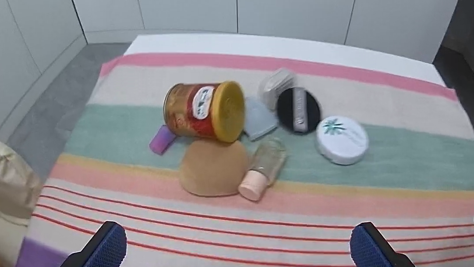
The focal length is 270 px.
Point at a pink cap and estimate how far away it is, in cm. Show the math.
Position in the image: (252, 185)
Edge pixels: (246, 198), (261, 173)
Span in the image = √((261 - 246)² + (198 - 173)²) = 29 px
Real span ≈ 2.5 cm
Distance from the camera = focal length × real span / span in the image = 270 × 2.5 / 29 = 23.3 cm
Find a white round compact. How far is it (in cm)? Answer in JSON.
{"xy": [341, 141], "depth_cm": 25.6}
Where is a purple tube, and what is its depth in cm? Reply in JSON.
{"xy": [161, 141], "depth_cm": 26.5}
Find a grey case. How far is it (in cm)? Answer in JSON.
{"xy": [275, 86], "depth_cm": 28.5}
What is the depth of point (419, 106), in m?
0.31
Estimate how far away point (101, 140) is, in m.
0.28
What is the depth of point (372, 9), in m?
0.86
